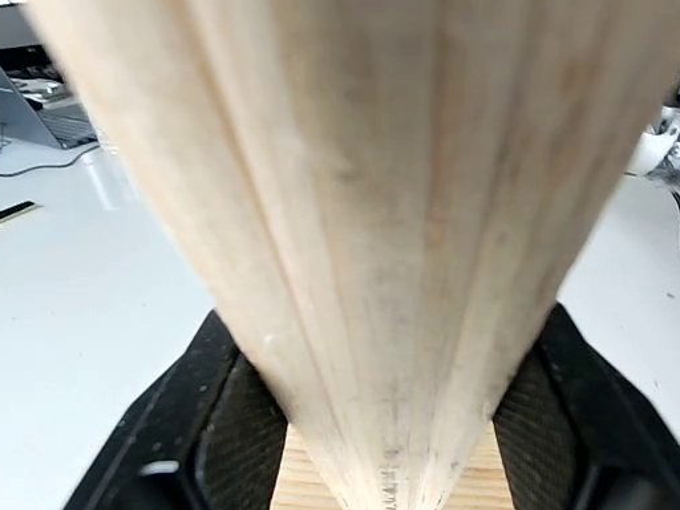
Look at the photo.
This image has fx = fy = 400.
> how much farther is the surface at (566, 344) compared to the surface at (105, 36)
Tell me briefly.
The surface at (566, 344) is 24 mm farther back.
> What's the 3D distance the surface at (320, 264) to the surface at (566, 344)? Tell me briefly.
I'd say 42 mm.
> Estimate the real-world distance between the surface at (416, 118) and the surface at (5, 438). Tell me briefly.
Estimated: 399 mm.
